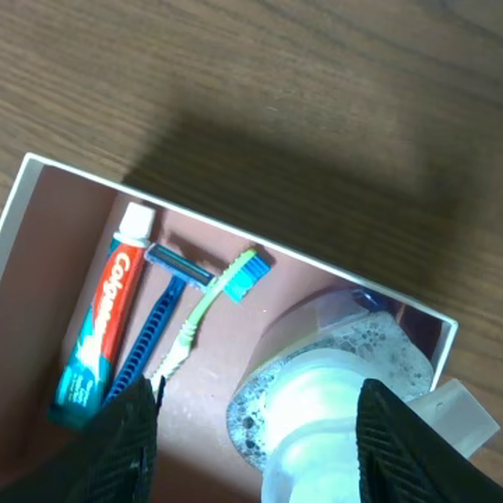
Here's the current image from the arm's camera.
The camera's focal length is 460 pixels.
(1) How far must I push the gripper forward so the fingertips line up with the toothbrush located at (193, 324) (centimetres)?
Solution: approximately 15.4 cm
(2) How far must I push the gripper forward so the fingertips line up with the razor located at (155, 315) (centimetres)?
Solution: approximately 15.9 cm
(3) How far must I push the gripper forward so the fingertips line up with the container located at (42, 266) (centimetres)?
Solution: approximately 13.2 cm
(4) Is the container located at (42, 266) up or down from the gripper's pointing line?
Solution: down
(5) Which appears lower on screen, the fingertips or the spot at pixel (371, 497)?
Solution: the spot at pixel (371, 497)
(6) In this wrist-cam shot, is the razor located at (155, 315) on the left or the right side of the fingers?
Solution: left
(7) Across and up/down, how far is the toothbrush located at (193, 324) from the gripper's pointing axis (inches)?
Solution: 1.5 in to the left and 3.2 in down
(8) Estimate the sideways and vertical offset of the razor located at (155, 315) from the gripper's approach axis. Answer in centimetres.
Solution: 6.1 cm to the left and 7.8 cm down
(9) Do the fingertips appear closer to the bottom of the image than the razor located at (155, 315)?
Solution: yes
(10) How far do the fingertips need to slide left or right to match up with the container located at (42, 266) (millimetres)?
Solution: 109 mm to the left
